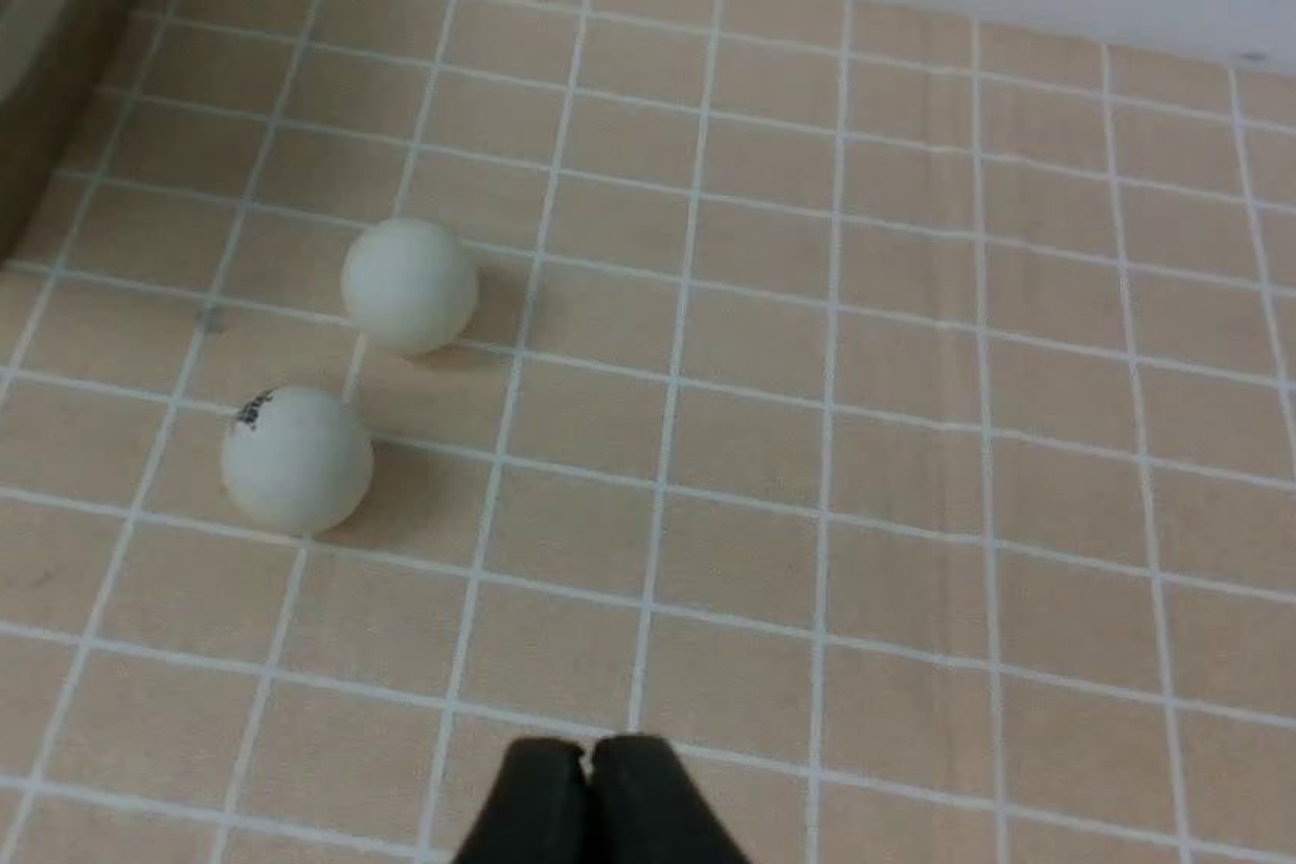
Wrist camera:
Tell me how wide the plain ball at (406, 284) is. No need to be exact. Just about 4 cm.
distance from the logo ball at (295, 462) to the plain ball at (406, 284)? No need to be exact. Roughly 7 cm.
